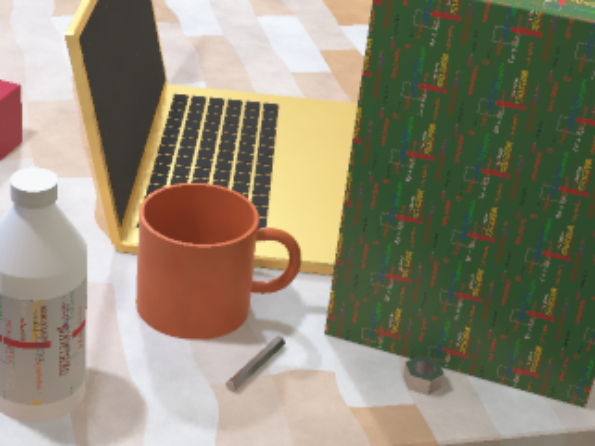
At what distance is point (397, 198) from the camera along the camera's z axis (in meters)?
0.83

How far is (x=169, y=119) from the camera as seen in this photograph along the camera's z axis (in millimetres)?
1162

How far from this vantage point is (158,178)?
3.482ft

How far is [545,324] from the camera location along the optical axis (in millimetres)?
846

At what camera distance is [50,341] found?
760 mm

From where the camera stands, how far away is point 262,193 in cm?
105.8

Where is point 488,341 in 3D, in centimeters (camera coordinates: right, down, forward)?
(14.0, 8.7, 86.8)

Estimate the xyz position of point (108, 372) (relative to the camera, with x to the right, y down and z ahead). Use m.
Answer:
(-0.138, 0.110, 0.845)

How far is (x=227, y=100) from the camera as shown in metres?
1.21

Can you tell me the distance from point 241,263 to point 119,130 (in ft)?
0.65

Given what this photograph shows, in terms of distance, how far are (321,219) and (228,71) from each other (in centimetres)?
33.3

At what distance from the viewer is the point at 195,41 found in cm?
136.3

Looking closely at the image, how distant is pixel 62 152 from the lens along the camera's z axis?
1109mm

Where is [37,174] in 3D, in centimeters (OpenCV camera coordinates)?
(-16.7, -3.1, 73.4)
